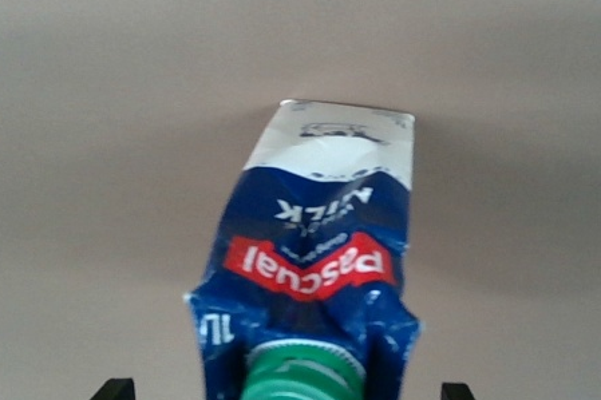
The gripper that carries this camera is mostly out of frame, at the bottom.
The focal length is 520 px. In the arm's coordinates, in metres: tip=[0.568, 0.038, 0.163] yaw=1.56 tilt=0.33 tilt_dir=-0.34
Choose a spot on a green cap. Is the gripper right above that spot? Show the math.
Green cap: at (301, 399)
Going straight down, the gripper lands at: (293, 395)
Error right in the picture: about 0.009 m
Error up in the picture: about 0.029 m
Picture right, in the arm's axes = (cos(yaw), sin(yaw)) = (cos(1.56), sin(1.56)) = (0.011, 1.000)
Picture up, in the arm's axes = (-sin(yaw), cos(yaw)) = (-1.000, 0.011)
Move = error right * picture right + error up * picture up = 0.009 * (0.011, 1.000) + 0.029 * (-1.000, 0.011) = (-0.029, 0.009) m
Goal = tip + move = (0.568, 0.038) + (-0.029, 0.009) = (0.539, 0.047) m
Distance to move = sqrt((-0.029)^2 + 0.009^2) = 0.030 m
Lined up (within 0.02 m)? 0.030 >= 0.02, so no
